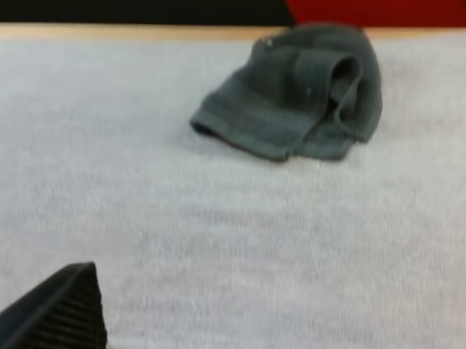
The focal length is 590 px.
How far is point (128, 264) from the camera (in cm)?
47.2
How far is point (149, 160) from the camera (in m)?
0.570
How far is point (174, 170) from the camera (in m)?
0.555
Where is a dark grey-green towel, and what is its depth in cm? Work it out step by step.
Position in the image: (304, 99)
Opposite edges: (210, 93), (380, 90)
Size in pixels = √((380 - 210)² + (93 - 90)²) = 170 px
True size ≈ 17.3 cm
Depth = focal length · true size / size in pixels = 590 · 17.3 / 170 = 60.0 cm
